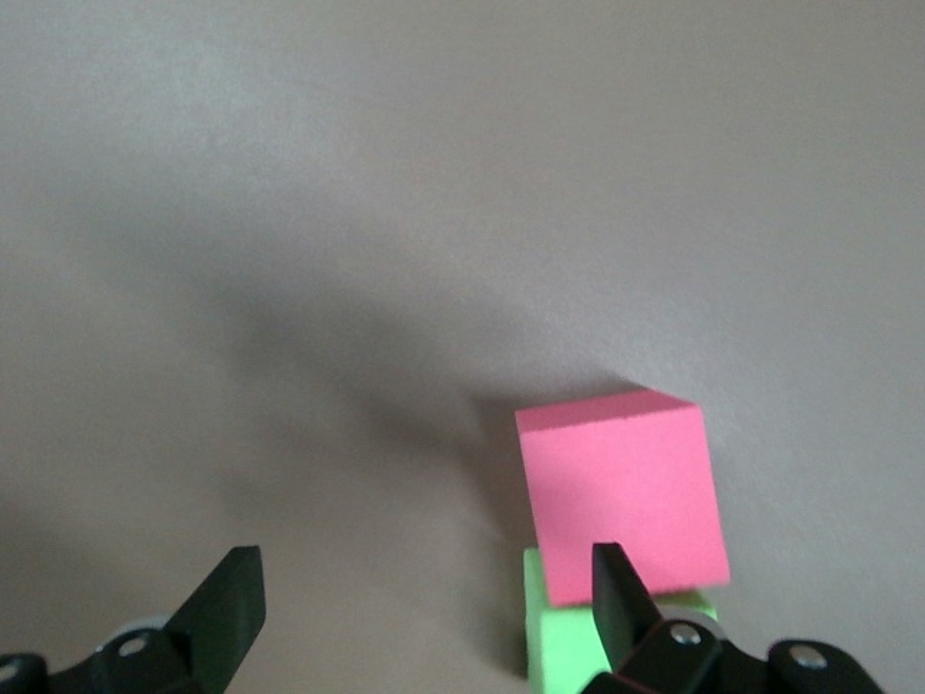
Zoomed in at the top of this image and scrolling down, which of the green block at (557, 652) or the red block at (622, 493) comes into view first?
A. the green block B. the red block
B
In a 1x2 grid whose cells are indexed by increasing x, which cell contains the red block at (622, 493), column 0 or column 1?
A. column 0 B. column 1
B
